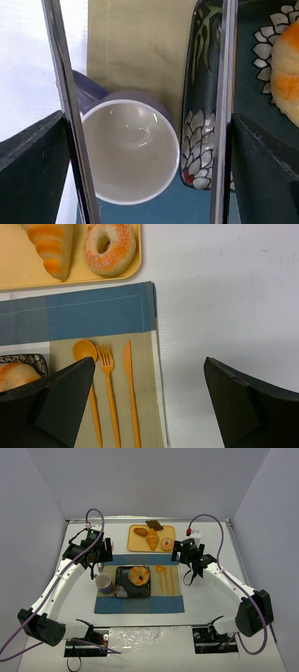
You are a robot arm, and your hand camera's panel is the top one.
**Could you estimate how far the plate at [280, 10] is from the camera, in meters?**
0.334 m, roughly.

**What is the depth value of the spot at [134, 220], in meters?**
It's roughly 0.399 m from the lens.

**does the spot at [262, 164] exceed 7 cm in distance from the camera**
yes

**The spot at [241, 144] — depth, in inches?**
Roughly 4.9 in.

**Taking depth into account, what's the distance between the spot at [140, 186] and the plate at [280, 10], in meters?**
Somewhere around 0.206 m.

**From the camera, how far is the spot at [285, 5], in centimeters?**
The camera is 33.0 cm from the spot at [285, 5].

